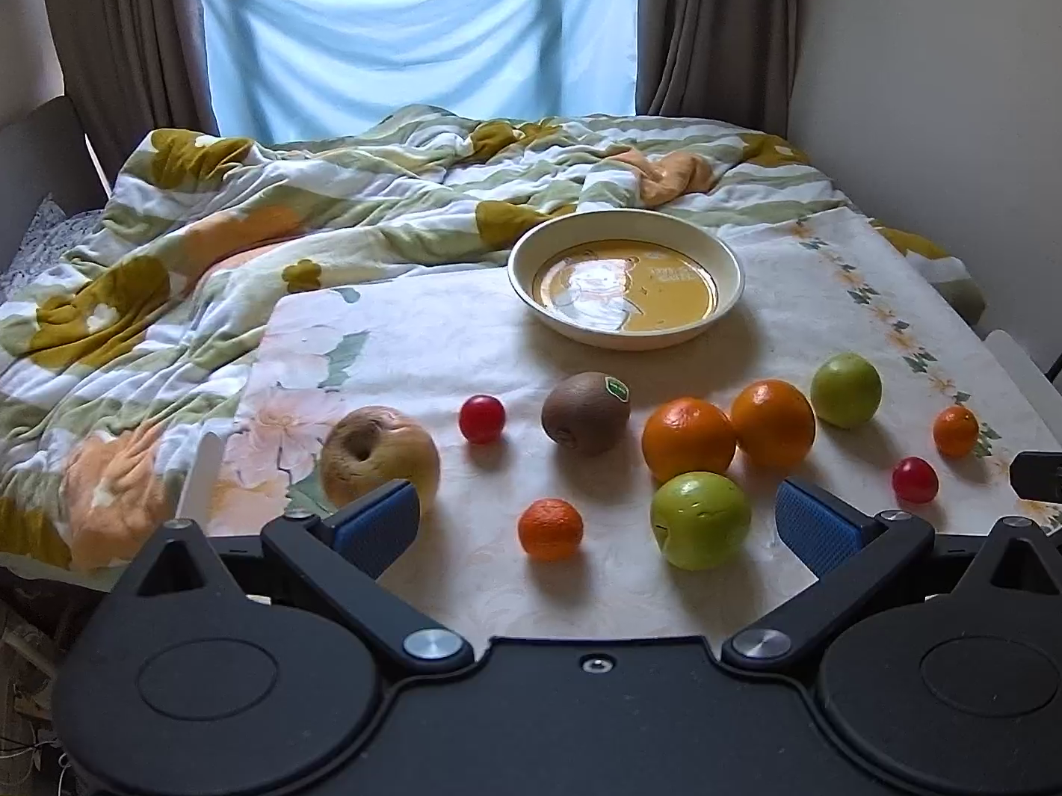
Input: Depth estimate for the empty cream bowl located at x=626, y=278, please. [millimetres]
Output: 489 mm
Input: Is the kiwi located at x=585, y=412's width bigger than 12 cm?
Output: no
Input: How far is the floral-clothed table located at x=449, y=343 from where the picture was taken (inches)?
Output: 16.8 in
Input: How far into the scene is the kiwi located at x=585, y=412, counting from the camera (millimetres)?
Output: 329 mm
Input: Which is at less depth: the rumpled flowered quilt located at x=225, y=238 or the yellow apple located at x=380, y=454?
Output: the yellow apple
